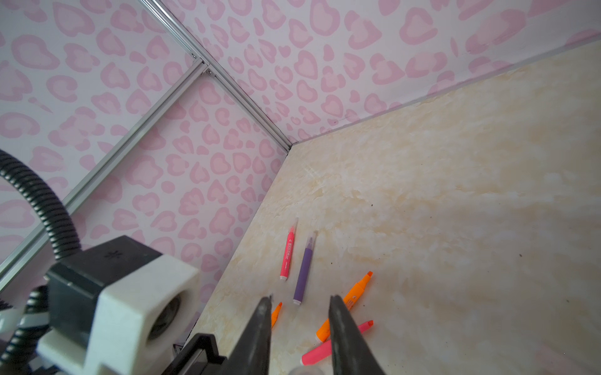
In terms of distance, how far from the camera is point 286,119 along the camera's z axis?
0.78 m

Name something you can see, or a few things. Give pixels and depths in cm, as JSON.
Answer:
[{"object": "orange pen", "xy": [356, 291], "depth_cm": 30.8}, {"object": "capped purple pen", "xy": [303, 271], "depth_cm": 40.2}, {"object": "uncapped pink-red pen", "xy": [320, 354], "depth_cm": 29.3}, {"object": "capped pink-red pen", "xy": [288, 256], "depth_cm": 45.8}]

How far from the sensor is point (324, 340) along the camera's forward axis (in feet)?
1.00

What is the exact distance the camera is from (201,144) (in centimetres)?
69.6

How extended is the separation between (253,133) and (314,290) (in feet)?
1.99

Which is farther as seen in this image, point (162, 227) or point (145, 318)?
point (162, 227)

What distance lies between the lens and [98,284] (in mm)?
76

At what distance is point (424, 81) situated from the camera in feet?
1.52

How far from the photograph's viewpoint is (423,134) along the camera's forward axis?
1.320 feet

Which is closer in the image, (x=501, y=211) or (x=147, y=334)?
(x=147, y=334)

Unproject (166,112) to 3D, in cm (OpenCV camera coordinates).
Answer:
(-39.6, -21.1, 62.5)

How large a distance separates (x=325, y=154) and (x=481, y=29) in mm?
383

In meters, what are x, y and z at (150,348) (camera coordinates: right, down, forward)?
(-0.058, 0.059, 0.082)

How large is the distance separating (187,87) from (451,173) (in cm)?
70.9

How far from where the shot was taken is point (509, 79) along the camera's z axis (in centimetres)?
34.4

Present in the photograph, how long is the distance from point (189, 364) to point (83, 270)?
94 millimetres

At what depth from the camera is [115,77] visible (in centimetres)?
56.6

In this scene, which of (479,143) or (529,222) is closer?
(529,222)
